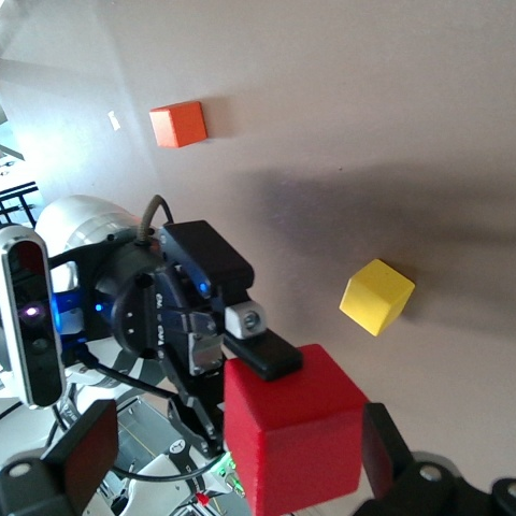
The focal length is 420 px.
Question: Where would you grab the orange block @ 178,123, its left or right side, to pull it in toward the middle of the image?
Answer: right

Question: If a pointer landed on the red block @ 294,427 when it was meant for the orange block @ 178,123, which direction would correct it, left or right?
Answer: left

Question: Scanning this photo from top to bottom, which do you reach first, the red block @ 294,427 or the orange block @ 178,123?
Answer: the orange block

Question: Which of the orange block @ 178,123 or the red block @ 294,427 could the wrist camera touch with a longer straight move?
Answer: the orange block

